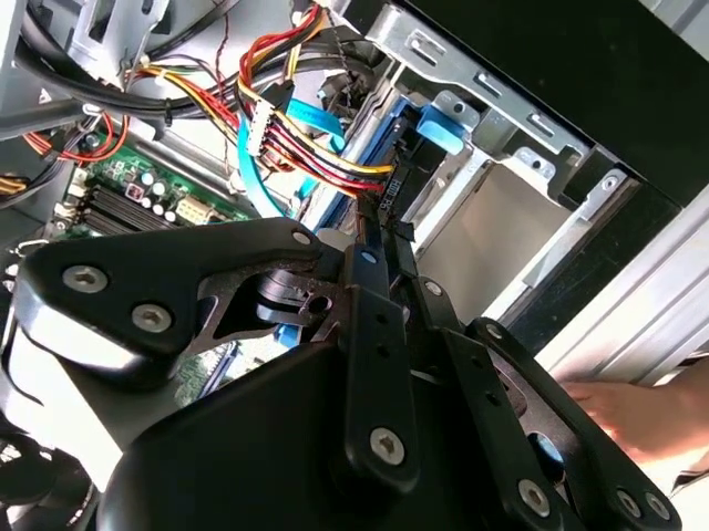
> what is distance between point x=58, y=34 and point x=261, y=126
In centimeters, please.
21.7
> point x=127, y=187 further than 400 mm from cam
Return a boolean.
false
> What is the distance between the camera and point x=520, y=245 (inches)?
7.9
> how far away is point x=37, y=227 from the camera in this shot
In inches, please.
12.8
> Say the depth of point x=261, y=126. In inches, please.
5.9
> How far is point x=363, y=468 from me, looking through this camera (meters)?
0.060
